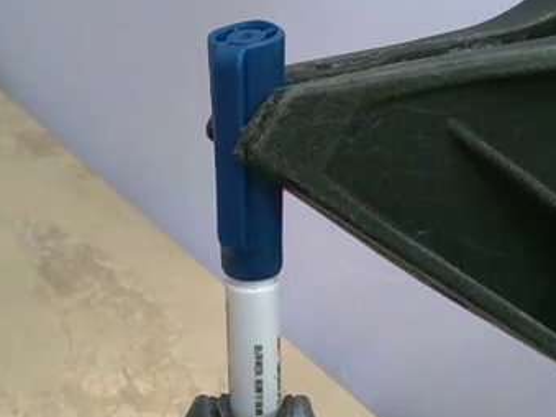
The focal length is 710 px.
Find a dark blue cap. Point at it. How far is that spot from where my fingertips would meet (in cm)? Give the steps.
Where the fingertips would meet: pixel (261, 407), depth ~ 14.8 cm
Dark blue cap: pixel (245, 43), depth ~ 10.7 cm
Ahead = object depth - fingertip depth = 10.7 - 14.8 = -4.1 cm
Right of the fingertips ~ -0.1 cm
Down from the fingertips ~ -6.2 cm
Distance = sqrt(ahead**2 + right**2 + down**2) = sqrt((-4.1)**2 + (-0.1)**2 + (-6.2)**2) = 7.4 cm
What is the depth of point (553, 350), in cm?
13.6
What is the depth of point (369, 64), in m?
0.123
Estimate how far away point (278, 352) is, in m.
0.131
